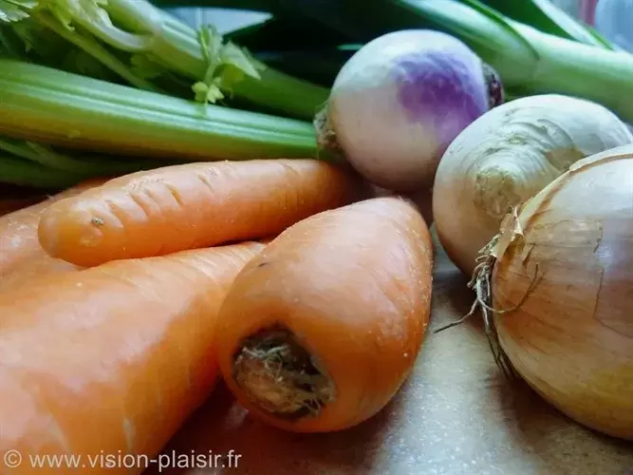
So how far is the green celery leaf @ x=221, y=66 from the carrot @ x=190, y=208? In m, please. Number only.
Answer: 0.101
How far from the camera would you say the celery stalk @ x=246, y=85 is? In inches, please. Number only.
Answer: 18.2
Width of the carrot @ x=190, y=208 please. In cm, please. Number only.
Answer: 3.1
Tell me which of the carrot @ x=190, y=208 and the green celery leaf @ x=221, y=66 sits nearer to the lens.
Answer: carrot
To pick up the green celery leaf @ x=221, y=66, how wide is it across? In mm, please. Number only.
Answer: 32
